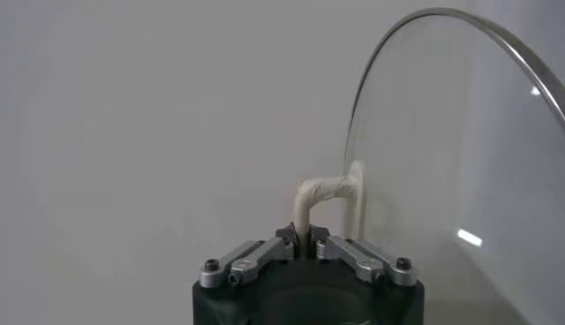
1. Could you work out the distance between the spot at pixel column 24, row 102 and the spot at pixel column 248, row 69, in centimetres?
It comes to 43.0 centimetres.
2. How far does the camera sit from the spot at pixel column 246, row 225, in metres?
Its depth is about 0.565 metres.
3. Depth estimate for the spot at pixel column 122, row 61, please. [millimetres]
About 512 millimetres from the camera.
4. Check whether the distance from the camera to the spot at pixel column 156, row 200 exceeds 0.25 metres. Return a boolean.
True
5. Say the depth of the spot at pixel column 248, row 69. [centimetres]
49.9 centimetres.
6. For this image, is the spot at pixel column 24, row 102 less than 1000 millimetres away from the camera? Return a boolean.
True
